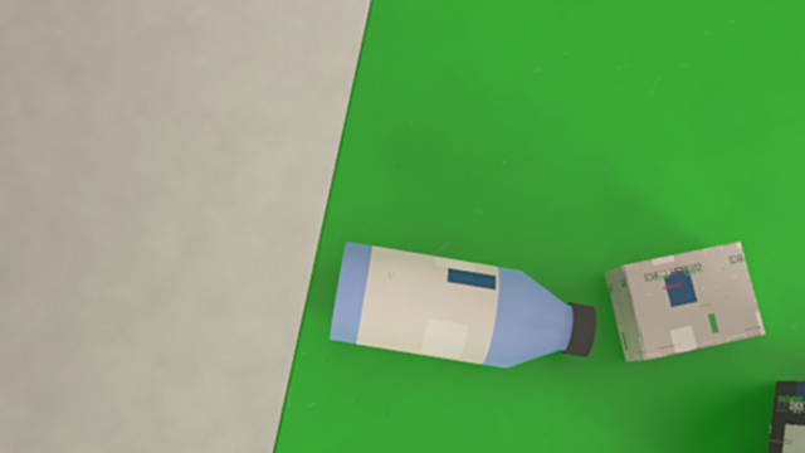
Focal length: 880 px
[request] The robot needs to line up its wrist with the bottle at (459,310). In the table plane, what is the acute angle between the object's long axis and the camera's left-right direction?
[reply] Around 9 deg
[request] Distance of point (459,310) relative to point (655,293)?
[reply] Around 0.117 meters
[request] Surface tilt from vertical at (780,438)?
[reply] Around 0 deg
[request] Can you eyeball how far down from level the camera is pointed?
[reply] Around 79 deg
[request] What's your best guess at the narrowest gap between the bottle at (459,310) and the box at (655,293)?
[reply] Around 0.021 meters
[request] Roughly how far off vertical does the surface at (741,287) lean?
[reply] Around 90 deg
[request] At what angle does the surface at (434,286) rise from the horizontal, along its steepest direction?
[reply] Around 16 deg
